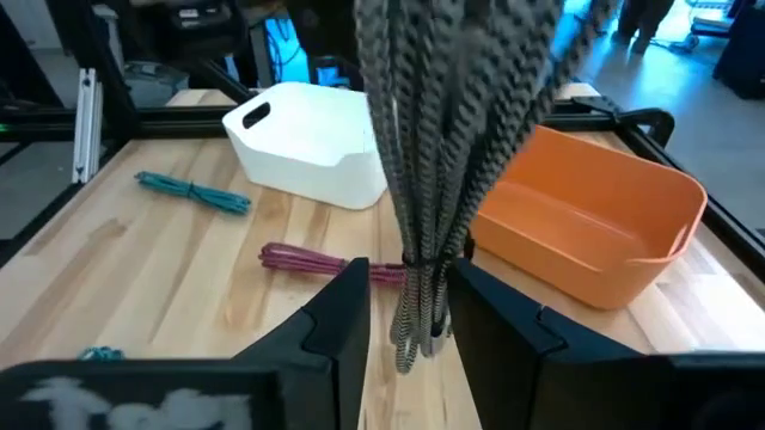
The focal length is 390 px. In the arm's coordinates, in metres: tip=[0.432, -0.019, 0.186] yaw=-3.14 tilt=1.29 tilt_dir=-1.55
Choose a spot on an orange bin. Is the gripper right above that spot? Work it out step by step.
Orange bin: pixel (588, 219)
Spot straight below the gripper: (417, 280)
Offset right in the image ≈ 0.205 m
Offset up in the image ≈ 0.258 m
Image right, in the arm's axes = (cos(yaw), sin(yaw)) = (cos(-3.14), sin(-3.14)) = (-1.000, -0.002)
Image up, in the arm's axes = (-sin(yaw), cos(yaw)) = (0.002, -1.000)
Move = offset right × image right + offset up × image up = 0.205 × (-1.000, -0.002) + 0.258 × (0.002, -1.000) = (-0.204, -0.258) m
Target = tip + move = (0.432, -0.019) + (-0.204, -0.258) = (0.228, -0.277) m
Distance to move = √((-0.204)² + (-0.258)²) = 0.329 m
Lined up (within 0.02 m)? 0.329 ≥ 0.02, so no
